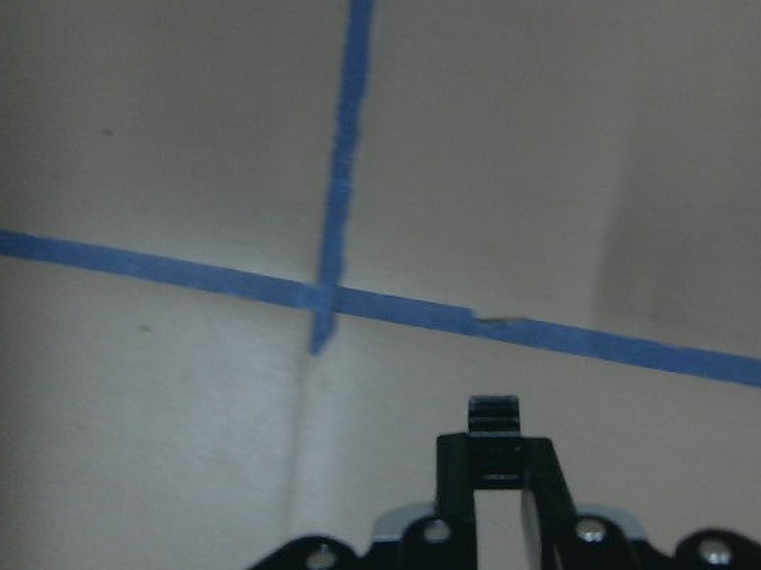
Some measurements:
How wide is the small dark toothed gear from the gripper's point of view?
1.3 centimeters.

How far away from the viewer does the small dark toothed gear sit?
16.0 centimeters.

